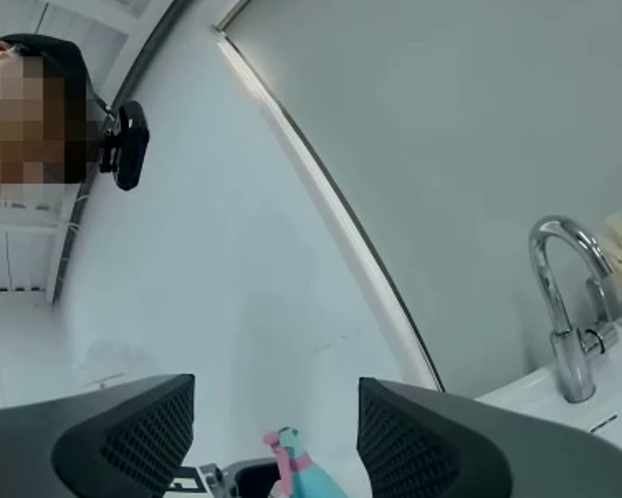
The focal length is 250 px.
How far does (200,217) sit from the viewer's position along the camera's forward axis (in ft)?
2.42

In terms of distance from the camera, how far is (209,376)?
67.7 cm

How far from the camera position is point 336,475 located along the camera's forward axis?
17.74 inches

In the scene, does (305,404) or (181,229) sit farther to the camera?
(181,229)

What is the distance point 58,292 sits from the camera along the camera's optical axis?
8.012ft

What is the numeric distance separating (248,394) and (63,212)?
90.45 inches

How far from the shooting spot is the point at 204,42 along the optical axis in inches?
33.14

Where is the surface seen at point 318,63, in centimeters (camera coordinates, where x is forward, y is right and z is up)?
(74.5, 4.2, 62.2)

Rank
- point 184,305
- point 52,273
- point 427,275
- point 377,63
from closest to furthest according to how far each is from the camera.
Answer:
point 427,275
point 377,63
point 184,305
point 52,273

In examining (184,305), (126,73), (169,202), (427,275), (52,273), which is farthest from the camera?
(52,273)

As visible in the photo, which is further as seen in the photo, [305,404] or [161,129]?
[161,129]

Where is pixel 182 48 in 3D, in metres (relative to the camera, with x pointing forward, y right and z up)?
(0.931, -0.580, 0.987)

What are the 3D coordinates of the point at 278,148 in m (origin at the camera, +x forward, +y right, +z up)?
(0.594, -0.075, 0.250)

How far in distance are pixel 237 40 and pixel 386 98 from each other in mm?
862

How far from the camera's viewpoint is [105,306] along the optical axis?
1249 mm

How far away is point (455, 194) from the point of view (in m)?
0.54

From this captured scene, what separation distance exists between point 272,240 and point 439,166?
436mm

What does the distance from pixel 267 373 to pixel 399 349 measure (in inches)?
12.40

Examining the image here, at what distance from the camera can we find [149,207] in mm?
942

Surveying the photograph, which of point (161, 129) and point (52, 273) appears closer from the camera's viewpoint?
point (161, 129)

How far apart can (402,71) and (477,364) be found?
0.75 meters

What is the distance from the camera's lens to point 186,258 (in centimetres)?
77.0

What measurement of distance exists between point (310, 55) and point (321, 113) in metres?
0.26
